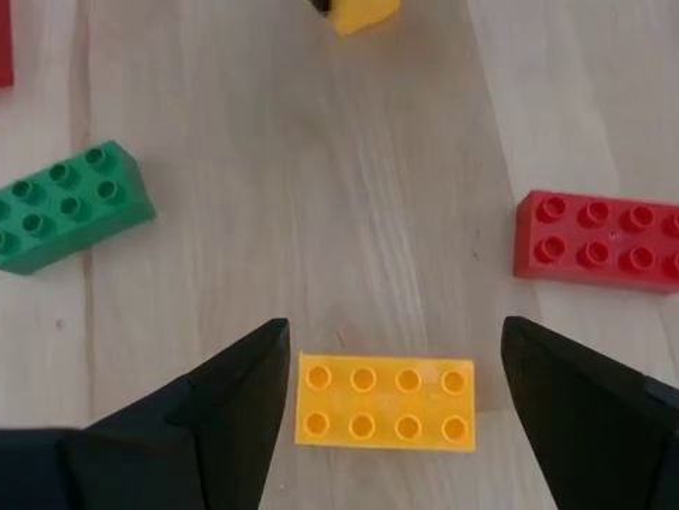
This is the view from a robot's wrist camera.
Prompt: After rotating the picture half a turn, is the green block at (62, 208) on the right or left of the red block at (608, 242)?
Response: right

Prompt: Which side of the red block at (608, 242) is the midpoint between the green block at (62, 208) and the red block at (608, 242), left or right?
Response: left

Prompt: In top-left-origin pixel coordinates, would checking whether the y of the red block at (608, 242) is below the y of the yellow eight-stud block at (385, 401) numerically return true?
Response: yes

